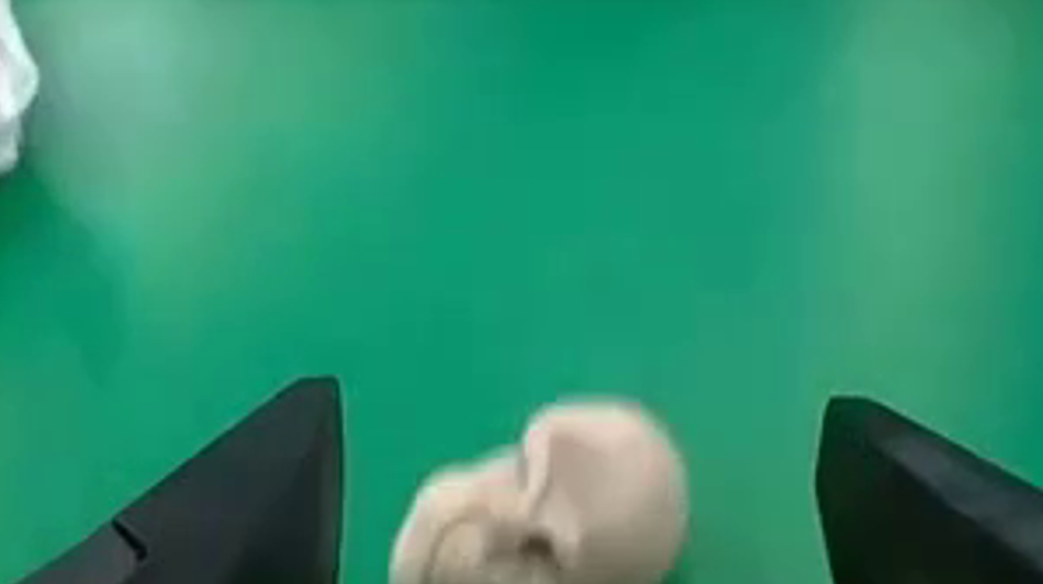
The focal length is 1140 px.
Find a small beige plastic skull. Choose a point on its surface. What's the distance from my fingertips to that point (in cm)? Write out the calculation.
Where the fingertips would meet: pixel (591, 446), depth ≈ 10.9 cm
Small beige plastic skull: pixel (547, 508), depth ≈ 12.3 cm
Forward = object depth − fingertip depth = 12.3 − 10.9 = 1.4 cm
Right of the fingertips ≈ -0.3 cm
Down from the fingertips ≈ 0.9 cm
Straight-line distance = √(forward² + right² + down²) = √(1.4² + (-0.3)² + 0.9²) = 1.7 cm
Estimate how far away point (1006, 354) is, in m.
0.15
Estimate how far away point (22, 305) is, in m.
0.18
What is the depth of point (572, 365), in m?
0.16
